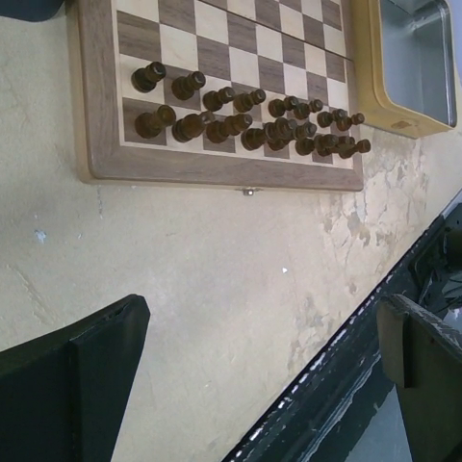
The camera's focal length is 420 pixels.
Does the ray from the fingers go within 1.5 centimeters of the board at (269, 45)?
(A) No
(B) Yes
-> (A)
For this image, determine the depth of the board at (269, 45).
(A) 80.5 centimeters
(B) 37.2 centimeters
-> (B)
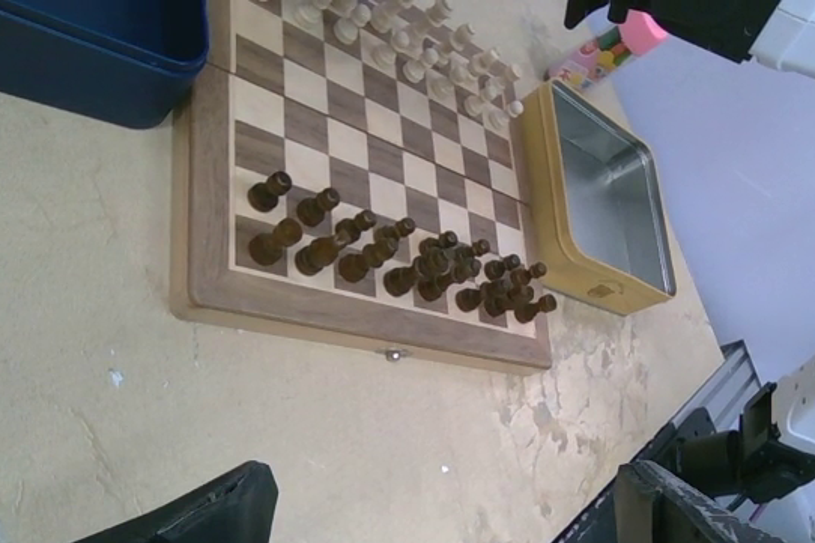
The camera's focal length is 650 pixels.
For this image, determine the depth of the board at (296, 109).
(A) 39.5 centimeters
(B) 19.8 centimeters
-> (A)
